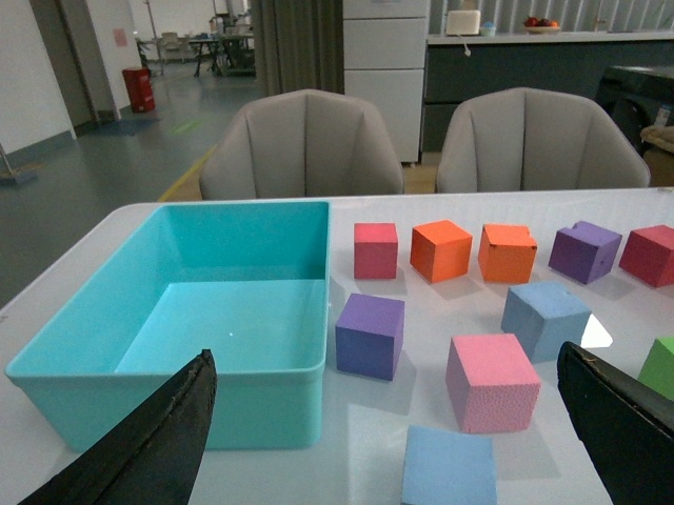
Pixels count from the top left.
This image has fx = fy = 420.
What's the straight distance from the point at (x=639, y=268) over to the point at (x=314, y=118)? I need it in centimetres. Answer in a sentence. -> The real-world distance between the point at (x=639, y=268) and the point at (x=314, y=118) is approximately 75.8 cm.
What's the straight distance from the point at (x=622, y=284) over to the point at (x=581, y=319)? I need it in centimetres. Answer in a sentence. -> The real-world distance between the point at (x=622, y=284) and the point at (x=581, y=319) is approximately 20.9 cm.
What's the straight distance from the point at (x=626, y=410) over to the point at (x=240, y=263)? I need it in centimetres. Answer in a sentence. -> The real-world distance between the point at (x=626, y=410) and the point at (x=240, y=263) is approximately 57.5 cm.
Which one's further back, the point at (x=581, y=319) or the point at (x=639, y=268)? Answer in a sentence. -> Between the point at (x=581, y=319) and the point at (x=639, y=268), the more distant from the lens is the point at (x=639, y=268).
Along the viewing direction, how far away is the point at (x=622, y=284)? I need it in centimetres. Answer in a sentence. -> The camera is separated from the point at (x=622, y=284) by 57.0 cm.
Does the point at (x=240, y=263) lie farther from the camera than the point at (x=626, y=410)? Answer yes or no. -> yes
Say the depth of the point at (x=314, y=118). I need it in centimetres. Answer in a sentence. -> The z-distance from the camera to the point at (x=314, y=118) is 104.1 cm.
